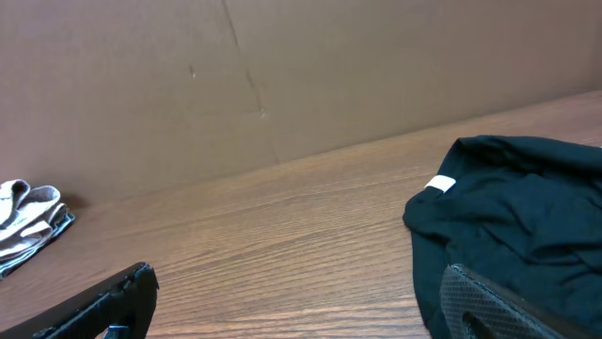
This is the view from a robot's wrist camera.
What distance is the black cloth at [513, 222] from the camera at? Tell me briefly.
Approximately 28.9 cm.
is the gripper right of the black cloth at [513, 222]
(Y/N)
N
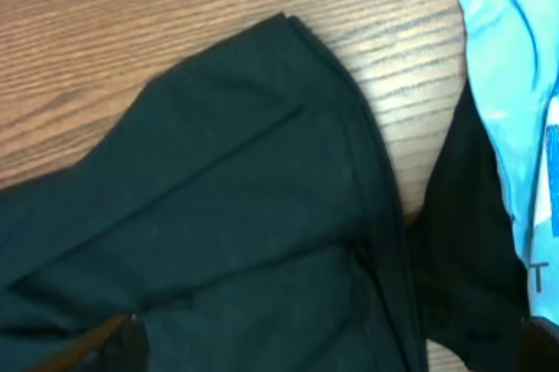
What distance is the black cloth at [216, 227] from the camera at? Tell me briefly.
Approximately 30.5 cm.
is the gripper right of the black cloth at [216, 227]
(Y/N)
Y
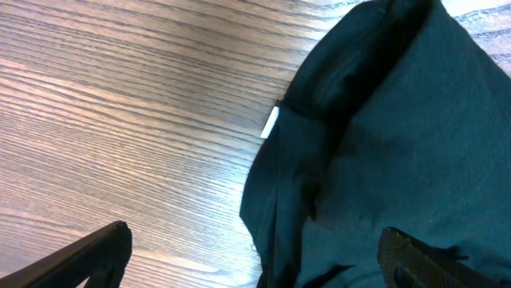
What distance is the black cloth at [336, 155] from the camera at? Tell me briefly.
Approximately 18.8 cm.
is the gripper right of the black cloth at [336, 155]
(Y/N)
N
